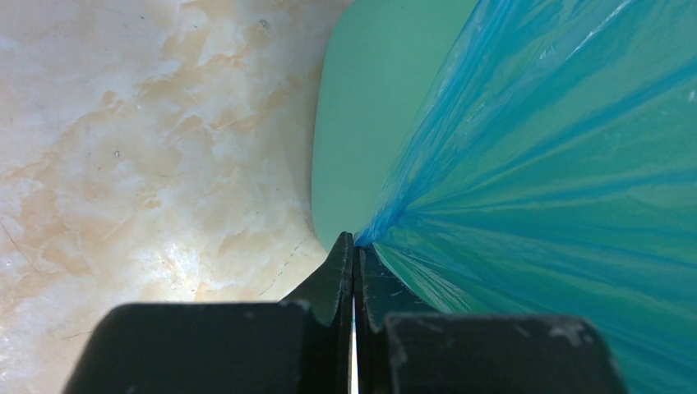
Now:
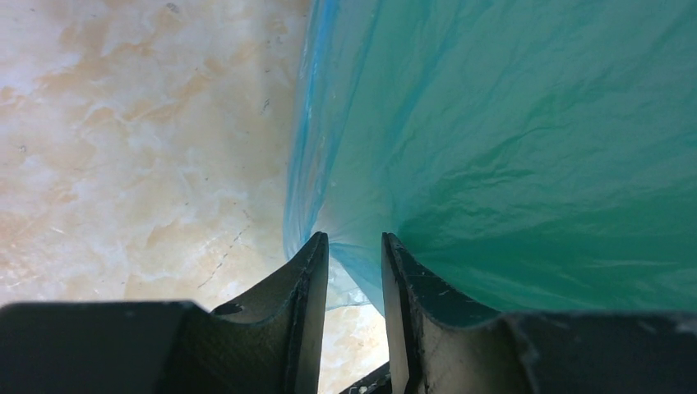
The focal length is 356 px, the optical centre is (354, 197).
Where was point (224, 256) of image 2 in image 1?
[285, 264]
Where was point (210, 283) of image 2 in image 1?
[270, 291]
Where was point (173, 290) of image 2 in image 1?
[236, 298]
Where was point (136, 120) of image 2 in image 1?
[221, 129]
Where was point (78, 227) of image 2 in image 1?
[158, 234]
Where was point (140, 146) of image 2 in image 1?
[222, 155]
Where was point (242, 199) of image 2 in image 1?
[306, 209]
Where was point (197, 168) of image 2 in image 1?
[270, 178]
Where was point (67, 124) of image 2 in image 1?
[159, 130]
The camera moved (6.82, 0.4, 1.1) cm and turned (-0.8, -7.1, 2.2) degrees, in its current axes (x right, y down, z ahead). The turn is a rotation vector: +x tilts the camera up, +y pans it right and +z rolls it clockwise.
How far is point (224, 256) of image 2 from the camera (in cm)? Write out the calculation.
In image 1: (285, 264)
Lens distortion: small
With the camera's turn undone = (285, 264) rotated by (0.8, 7.1, -2.2) degrees = (332, 260)
Disparity in x = 332 - 224 = 108 px
Pixels from centre = 332 - 354 = -22 px
Depth = (focal length · move right - pixels from centre · move ahead) / disparity = (356 · 6.82 - (-22) · 1.1) / 108 = (2427.92 - (-24.2)) / 108 = 2452.12 / 108 = 22.7 cm
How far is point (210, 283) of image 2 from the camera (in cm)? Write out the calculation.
In image 1: (270, 291)
Lens distortion: small
With the camera's turn undone = (270, 291) rotated by (0.8, 7.1, -2.2) degrees = (319, 286)
Disparity in x = 319 - 210 = 109 px
Pixels from centre = 319 - 354 = -35 px
Depth = (focal length · move right - pixels from centre · move ahead) / disparity = (356 · 6.82 - (-35) · 1.1) / 109 = (2427.92 - (-38.5)) / 109 = 2466.42 / 109 = 22.6 cm
